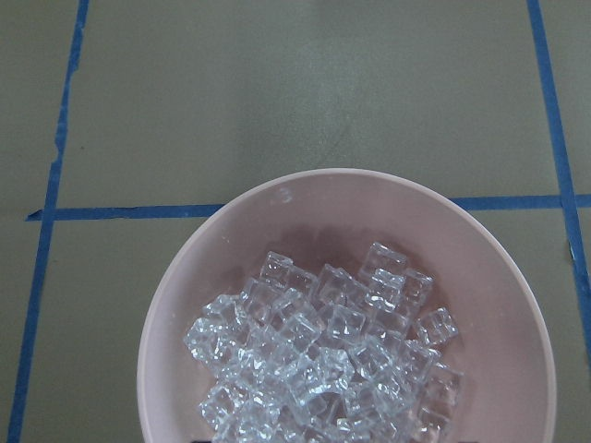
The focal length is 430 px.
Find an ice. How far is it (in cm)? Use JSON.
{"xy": [436, 327], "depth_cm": 27.3}
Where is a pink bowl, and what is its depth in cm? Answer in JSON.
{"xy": [319, 217], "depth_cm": 27.0}
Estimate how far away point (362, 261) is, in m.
0.288
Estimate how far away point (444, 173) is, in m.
0.330
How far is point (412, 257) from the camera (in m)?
0.280
